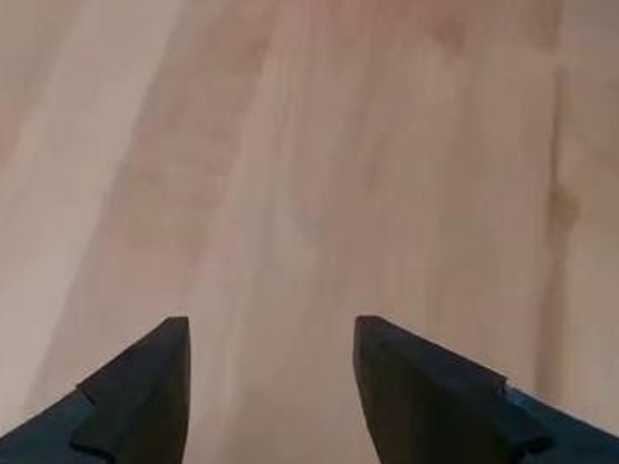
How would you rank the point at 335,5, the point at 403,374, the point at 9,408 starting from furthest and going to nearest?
the point at 335,5 > the point at 9,408 > the point at 403,374

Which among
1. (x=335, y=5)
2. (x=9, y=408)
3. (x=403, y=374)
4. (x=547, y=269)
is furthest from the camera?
(x=335, y=5)

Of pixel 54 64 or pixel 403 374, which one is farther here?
pixel 54 64

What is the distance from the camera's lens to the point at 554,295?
0.818 feet

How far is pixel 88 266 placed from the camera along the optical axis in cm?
21.3

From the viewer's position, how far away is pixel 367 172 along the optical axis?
0.256 m

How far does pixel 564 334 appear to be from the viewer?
0.243 metres

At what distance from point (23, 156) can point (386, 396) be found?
200 mm

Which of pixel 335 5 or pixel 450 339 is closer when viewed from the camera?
pixel 450 339

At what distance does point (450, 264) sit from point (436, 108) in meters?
0.079

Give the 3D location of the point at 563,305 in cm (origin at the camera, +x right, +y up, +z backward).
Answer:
(10.3, -3.1, -24.8)

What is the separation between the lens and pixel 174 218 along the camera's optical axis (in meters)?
0.229

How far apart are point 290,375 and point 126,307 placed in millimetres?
70

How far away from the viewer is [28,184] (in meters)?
0.222

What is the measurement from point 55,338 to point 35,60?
0.439 ft

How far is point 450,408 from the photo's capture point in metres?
0.073

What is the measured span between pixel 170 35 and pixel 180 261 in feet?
0.385

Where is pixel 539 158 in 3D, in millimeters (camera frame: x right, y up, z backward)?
(104, 34, -276)

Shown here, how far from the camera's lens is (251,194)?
24.0cm

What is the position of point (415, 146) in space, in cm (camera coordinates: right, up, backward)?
(4.7, 3.9, -26.6)

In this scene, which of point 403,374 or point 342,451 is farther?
point 342,451

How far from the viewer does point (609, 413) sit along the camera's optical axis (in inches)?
9.17
